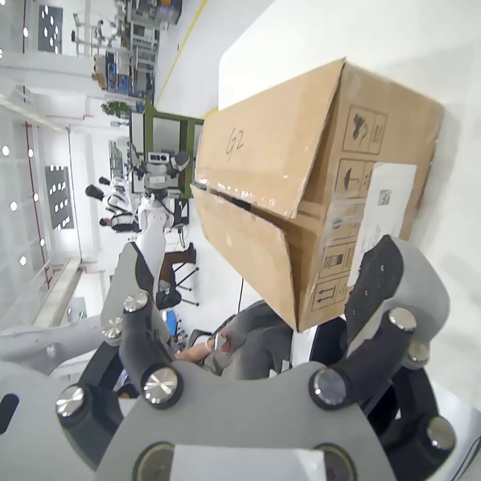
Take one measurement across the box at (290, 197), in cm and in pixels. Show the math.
True size ≈ 29.4 cm
Endpoints: (232, 265), (391, 81)
Size in the image = √((391 - 232)² + (265 - 81)²) = 243 px
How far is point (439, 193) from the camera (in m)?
0.240
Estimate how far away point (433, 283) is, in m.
0.072
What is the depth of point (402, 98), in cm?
18.6
